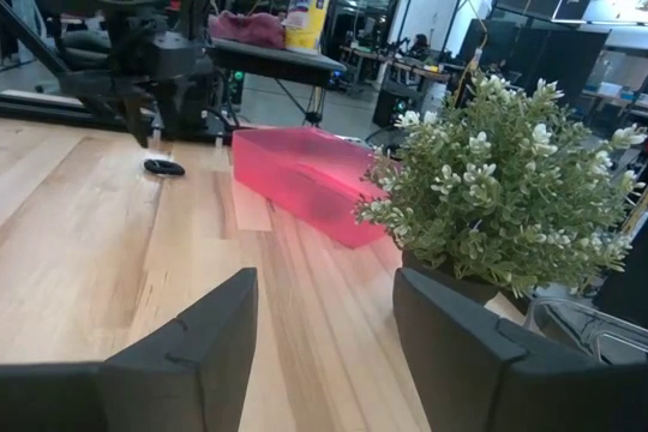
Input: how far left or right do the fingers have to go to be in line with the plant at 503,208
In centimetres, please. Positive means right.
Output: +11.5
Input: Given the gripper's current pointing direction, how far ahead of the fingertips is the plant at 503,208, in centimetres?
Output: 12.3
